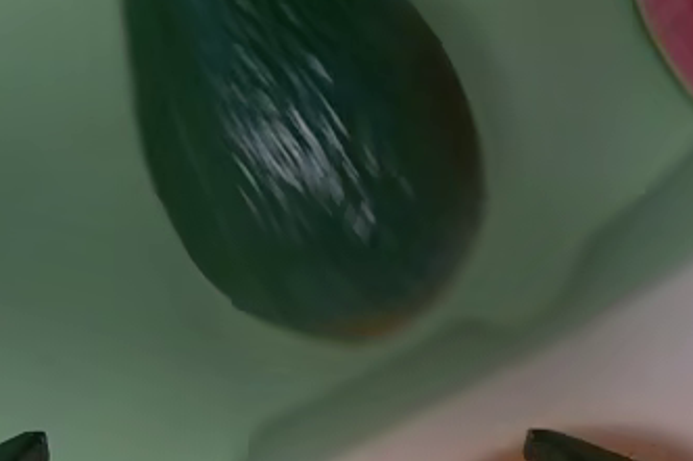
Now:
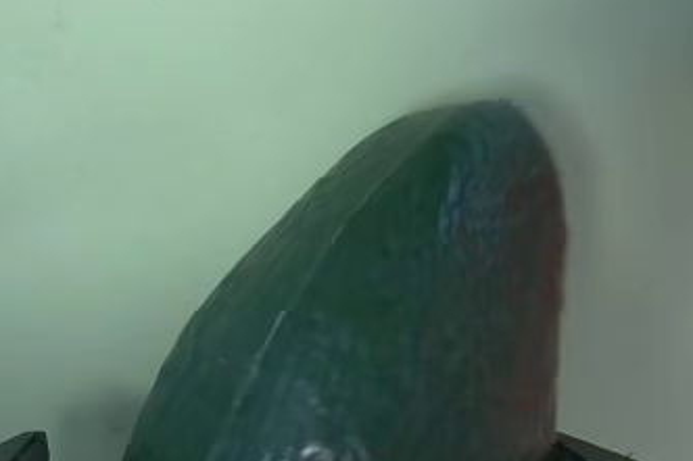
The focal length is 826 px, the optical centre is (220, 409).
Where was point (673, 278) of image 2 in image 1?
[538, 51]
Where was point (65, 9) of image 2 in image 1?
out of view
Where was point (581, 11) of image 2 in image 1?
out of view
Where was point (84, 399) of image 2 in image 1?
[65, 110]
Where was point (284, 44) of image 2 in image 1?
out of view
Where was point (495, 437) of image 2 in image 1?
[386, 119]
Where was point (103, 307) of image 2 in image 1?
[84, 29]
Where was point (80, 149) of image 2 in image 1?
out of view
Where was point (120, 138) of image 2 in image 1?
out of view
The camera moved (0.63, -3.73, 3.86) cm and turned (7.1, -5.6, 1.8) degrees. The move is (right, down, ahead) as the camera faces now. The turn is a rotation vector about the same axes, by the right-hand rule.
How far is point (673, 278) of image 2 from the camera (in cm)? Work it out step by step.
Match in image 1: (538, 51)
Lens distortion: small
Without the rotation = (538, 51) rotated by (-7.1, 5.6, -1.8) degrees = (607, 144)
Shift in y = 144 − 278 = -134 px
Pixels from centre = 144 − 409 = -265 px
Depth = (focal length × move down − pixels from centre × move ahead) / shift = (826 × (-3.73) − (-265) × 3.86) / (-134) = (-3080.98 − (-1022.9)) / (-134) = -2058.08 / (-134) = 15.4 cm
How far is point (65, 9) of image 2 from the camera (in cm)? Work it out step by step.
Match in image 1: out of view, so can't triangulate
Depth ≈ 11.8 cm
